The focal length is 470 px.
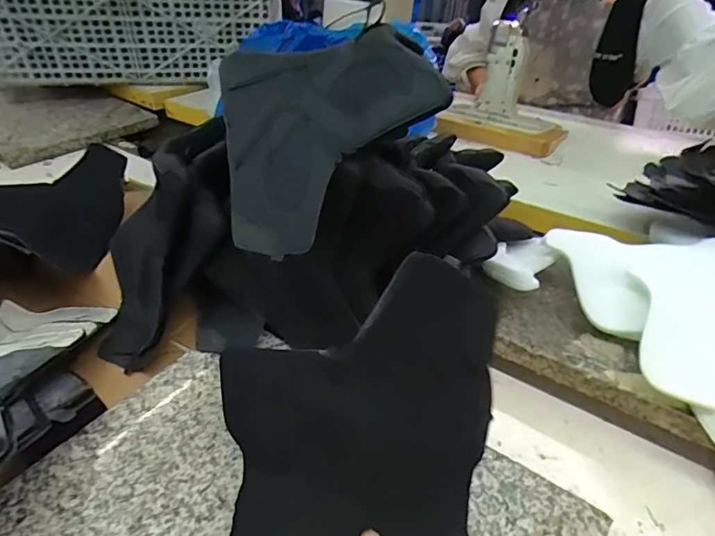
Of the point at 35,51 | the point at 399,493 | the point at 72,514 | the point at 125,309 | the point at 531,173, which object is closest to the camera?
the point at 399,493

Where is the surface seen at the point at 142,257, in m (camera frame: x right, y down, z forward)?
(-0.249, -0.012, 0.542)

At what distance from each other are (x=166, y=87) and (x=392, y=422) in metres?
1.041

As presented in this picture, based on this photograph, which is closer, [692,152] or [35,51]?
[692,152]

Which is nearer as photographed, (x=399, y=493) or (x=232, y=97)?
(x=399, y=493)

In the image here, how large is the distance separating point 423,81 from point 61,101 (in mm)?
992

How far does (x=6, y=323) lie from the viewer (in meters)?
0.502

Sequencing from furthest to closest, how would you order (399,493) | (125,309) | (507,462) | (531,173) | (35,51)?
(35,51) → (531,173) → (125,309) → (507,462) → (399,493)

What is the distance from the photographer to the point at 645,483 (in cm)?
40.7

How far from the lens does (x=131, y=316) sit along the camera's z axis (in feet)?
1.805

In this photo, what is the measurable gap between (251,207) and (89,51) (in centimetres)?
88.4

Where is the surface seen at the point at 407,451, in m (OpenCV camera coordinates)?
(0.034, 0.123, 0.312)

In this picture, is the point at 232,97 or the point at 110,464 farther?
the point at 232,97

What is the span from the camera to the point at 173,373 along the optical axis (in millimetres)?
454

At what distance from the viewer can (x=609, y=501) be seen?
395 millimetres

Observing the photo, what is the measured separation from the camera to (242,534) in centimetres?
31.7

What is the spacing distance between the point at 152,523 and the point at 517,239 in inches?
19.26

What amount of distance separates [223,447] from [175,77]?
0.946 metres

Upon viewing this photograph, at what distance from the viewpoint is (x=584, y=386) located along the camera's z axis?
1.442ft

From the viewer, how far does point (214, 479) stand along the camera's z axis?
373mm

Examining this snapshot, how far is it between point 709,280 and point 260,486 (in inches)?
17.97

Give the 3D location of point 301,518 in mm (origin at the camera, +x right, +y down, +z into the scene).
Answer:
(-38, 170, 316)

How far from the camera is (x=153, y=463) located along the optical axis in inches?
15.06
